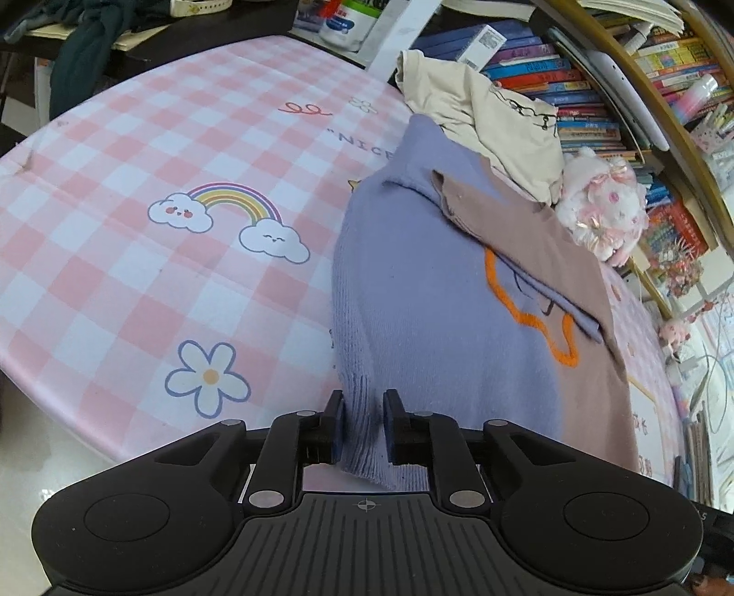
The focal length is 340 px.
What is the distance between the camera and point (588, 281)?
38.1cm

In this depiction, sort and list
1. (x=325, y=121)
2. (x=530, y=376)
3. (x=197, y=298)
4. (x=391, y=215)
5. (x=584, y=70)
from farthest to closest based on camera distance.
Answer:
1. (x=584, y=70)
2. (x=325, y=121)
3. (x=391, y=215)
4. (x=530, y=376)
5. (x=197, y=298)

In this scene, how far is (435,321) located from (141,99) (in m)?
0.308

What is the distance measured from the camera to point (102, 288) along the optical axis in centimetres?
13.4

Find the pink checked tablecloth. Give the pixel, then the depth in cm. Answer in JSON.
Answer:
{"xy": [138, 257], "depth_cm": 15.1}

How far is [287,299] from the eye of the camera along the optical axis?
0.185m

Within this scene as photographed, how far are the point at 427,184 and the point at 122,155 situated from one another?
25.6 centimetres

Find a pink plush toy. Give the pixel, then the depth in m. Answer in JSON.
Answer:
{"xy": [601, 211], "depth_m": 0.463}

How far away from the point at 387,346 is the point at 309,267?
0.068 m

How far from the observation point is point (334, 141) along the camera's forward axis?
29.1cm

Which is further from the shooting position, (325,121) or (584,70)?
(584,70)

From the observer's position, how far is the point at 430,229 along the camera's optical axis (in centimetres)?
26.4

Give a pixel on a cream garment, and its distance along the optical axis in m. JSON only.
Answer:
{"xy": [486, 115], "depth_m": 0.447}

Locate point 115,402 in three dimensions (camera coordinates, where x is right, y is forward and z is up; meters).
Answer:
(-0.109, 0.115, -0.037)

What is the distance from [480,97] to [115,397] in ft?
1.839

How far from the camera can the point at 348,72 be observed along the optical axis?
42.2cm

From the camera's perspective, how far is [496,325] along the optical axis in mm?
239

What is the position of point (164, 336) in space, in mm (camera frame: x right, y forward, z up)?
(-96, 141, -9)

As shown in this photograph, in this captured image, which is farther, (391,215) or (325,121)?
(325,121)

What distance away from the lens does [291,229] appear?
211mm
